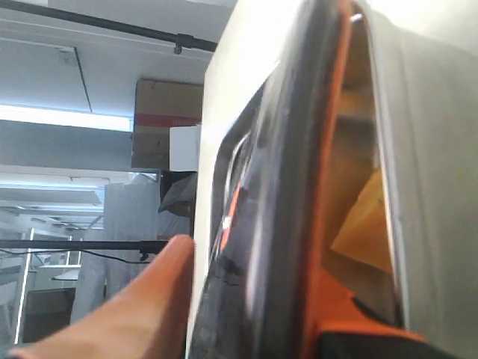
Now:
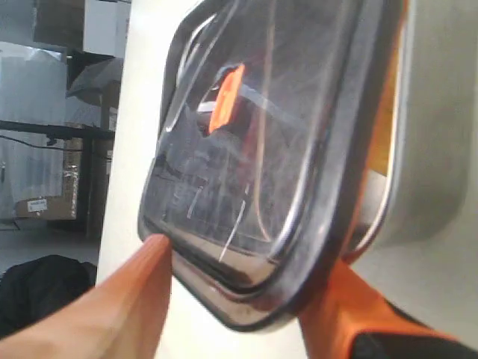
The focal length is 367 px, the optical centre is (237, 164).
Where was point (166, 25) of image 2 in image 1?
hidden
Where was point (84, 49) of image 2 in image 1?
[170, 169]
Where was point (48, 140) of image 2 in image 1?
[141, 255]
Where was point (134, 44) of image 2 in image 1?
[205, 160]
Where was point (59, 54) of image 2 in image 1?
[155, 175]
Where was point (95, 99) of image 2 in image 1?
[184, 211]
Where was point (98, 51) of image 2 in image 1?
[181, 169]
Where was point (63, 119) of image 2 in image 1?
[156, 233]
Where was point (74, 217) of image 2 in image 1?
hidden
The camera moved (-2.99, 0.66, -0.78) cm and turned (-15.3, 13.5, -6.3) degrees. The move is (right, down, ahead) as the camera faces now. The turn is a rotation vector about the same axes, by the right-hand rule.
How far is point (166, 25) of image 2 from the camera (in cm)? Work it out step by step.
Match in image 1: hidden, so can't triangulate
Estimated depth ≈ 50.8 cm
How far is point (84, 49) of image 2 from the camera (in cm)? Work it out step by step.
Match in image 1: (170, 169)
Lens distortion: small
Without the rotation = (170, 169) rotated by (15.3, -13.5, 6.3) degrees = (76, 52)
Shift in x = 76 - 84 = -8 px, too small to triangulate
Estimated depth ≈ 127.4 cm
